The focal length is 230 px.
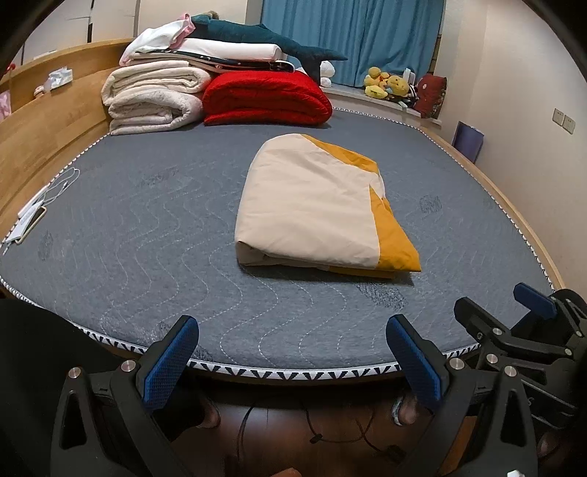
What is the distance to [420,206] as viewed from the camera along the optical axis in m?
0.550

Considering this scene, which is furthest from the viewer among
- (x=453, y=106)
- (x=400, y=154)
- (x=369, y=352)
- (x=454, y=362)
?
(x=453, y=106)

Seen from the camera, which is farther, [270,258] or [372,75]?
[372,75]

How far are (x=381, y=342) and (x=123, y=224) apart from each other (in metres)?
0.512

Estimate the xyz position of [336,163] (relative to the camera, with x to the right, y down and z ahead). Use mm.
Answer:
(98, -186, 460)

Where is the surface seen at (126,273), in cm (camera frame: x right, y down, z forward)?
(-26.4, 3.9, 28.7)

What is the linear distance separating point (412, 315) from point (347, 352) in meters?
0.126

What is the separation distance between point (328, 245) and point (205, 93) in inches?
37.38

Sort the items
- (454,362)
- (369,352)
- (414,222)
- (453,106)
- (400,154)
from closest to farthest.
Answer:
(454,362) → (369,352) → (414,222) → (400,154) → (453,106)

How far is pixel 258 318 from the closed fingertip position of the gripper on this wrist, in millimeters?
146

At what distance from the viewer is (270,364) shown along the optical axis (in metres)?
0.223

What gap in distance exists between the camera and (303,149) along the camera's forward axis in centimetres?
45.6

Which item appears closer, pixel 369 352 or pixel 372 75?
pixel 369 352

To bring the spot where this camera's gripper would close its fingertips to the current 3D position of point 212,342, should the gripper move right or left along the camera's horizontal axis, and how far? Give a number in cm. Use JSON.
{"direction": "left", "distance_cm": 9.0}

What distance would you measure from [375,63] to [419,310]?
231.7 centimetres

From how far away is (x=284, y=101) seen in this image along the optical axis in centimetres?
84.4

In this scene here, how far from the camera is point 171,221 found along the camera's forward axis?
1.286ft

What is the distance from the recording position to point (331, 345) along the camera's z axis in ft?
0.807

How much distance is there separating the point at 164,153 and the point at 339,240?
2.269 feet

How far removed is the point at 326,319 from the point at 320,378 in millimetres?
77

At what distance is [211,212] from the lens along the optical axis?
16.62 inches

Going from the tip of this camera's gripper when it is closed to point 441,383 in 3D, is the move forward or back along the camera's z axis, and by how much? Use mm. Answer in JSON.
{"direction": "back", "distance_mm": 73}

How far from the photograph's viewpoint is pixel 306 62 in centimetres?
85.6

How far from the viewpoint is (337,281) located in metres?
0.317

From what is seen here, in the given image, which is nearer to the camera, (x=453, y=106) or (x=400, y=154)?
(x=400, y=154)

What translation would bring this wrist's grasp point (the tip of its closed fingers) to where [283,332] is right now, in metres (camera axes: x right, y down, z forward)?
(-0.009, 0.064, 0.121)

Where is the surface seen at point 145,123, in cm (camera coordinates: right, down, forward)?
(-74.4, -63.6, 83.4)
